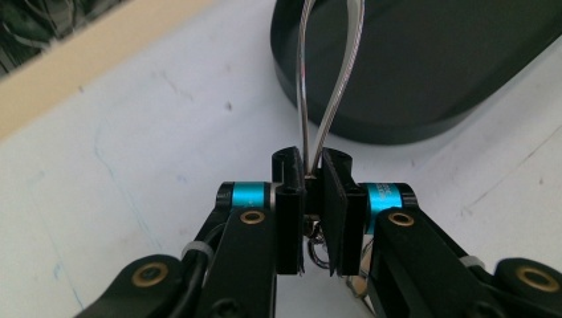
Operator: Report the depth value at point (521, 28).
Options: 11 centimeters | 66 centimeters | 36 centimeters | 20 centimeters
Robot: 20 centimeters
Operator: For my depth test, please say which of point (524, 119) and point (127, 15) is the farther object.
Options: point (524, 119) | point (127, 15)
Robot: point (127, 15)
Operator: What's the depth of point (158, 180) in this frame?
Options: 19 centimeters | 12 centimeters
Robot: 19 centimeters
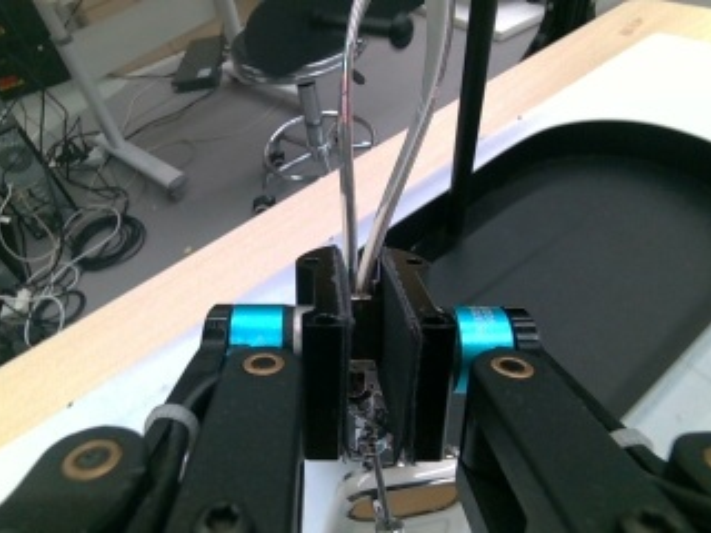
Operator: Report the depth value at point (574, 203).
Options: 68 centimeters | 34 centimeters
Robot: 34 centimeters
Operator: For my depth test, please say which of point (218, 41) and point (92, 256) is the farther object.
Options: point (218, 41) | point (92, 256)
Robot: point (218, 41)
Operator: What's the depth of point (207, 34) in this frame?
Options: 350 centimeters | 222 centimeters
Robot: 222 centimeters
